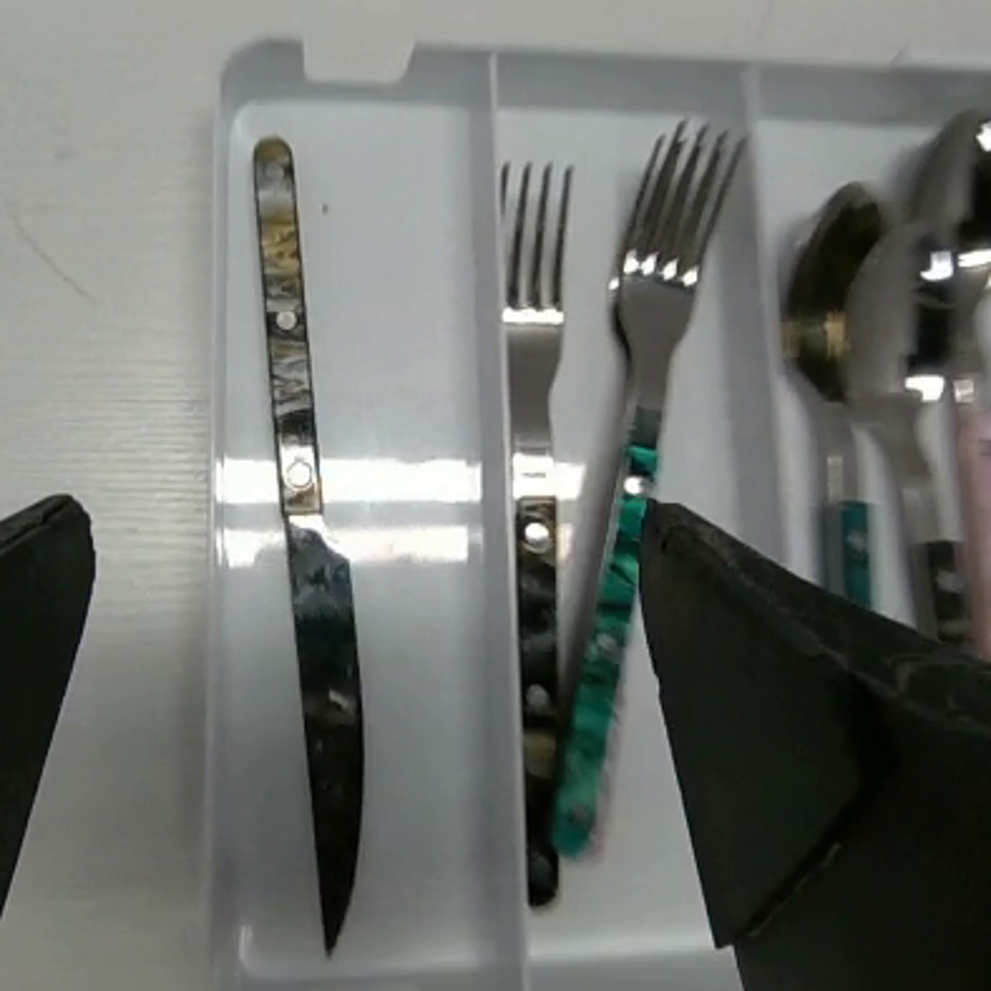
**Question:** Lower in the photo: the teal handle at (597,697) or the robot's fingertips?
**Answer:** The teal handle at (597,697).

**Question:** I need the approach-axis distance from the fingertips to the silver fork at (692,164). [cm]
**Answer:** 17.2 centimeters.

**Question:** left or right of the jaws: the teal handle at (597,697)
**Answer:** Right.

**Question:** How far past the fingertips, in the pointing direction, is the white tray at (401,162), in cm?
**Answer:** 17.8 centimeters.

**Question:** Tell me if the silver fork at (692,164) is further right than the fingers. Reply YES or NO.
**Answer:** YES.

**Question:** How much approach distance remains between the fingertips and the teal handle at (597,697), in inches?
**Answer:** 1.2 inches.

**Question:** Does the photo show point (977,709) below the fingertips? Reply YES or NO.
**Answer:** YES.

